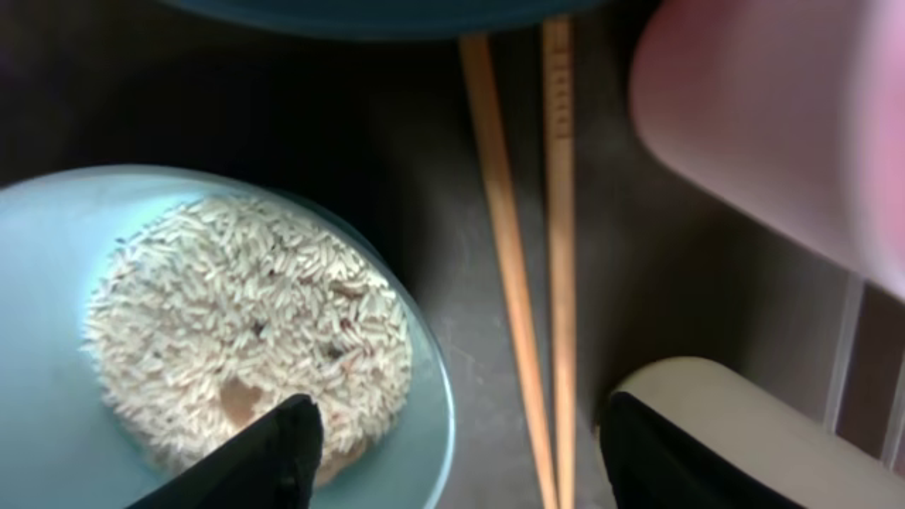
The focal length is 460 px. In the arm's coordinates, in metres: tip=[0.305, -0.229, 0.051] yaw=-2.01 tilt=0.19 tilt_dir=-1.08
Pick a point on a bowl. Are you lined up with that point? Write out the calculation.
Bowl: at (74, 465)
Spot straight below the gripper: (433, 309)
Gap right in the image ≈ -0.098 m
Gap up in the image ≈ -0.031 m
Image right, in the arm's axes = (cos(yaw), sin(yaw)) = (cos(-2.01), sin(-2.01)) = (-0.425, -0.905)
Image up, in the arm's axes = (-sin(yaw), cos(yaw)) = (0.905, -0.425)
Move = gap right × image right + gap up × image up = -0.098 × (-0.425, -0.905) + (-0.031) × (0.905, -0.425) = (0.014, 0.102) m
New position = tip + move = (0.305, -0.229) + (0.014, 0.102) = (0.319, -0.127) m
Length of the move = √(0.014² + 0.102²) = 0.103 m
Lined up (within 0.02 m)? 0.103 ≥ 0.02, so no
